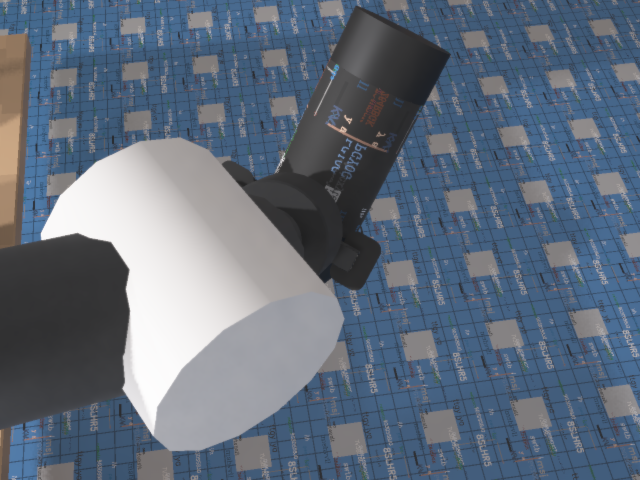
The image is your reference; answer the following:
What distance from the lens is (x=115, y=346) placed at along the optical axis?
0.40 meters

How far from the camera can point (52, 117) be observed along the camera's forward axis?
2.11 metres

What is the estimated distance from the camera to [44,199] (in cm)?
196.1

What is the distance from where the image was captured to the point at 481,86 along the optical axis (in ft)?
7.23

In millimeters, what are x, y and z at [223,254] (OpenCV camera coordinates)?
(-43, 7, 400)

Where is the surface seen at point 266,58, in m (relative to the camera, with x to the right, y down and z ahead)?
(-0.135, -0.460, 2.252)

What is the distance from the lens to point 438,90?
86.33 inches

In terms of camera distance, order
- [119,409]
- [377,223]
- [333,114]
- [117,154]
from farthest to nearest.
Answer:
[377,223] → [119,409] → [333,114] → [117,154]

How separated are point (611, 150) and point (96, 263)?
186.5 cm

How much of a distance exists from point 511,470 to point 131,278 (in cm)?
133.3

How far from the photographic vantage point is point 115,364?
1.319ft

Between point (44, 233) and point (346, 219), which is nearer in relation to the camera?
point (44, 233)

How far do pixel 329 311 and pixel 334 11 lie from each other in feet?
6.72

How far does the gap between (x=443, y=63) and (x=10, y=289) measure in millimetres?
353

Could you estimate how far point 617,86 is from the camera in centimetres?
221.3

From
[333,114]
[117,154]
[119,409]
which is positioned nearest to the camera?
[117,154]

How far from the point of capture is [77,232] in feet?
1.39

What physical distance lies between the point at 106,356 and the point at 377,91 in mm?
293

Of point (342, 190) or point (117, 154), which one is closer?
point (117, 154)

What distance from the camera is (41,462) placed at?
1.59 metres

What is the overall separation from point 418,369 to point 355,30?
3.900 feet

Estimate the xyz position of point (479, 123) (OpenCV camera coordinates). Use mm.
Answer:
(381, -279, 2126)

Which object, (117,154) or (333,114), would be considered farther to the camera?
(333,114)
